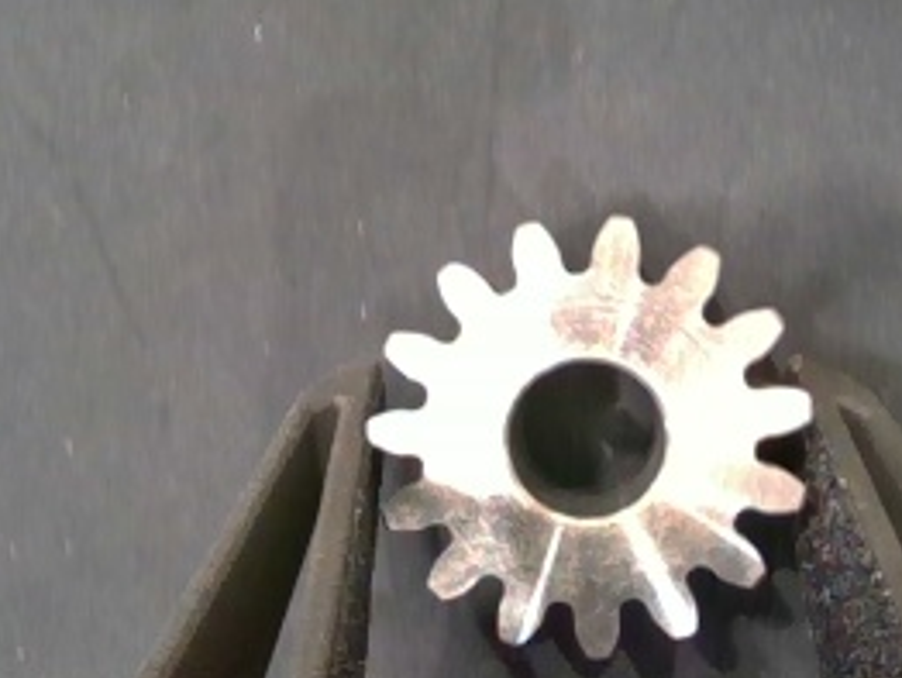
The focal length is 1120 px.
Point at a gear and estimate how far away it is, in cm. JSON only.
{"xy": [590, 425], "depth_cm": 12.5}
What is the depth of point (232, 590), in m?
0.091
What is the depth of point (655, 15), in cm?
12.5
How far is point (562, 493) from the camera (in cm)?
11.8
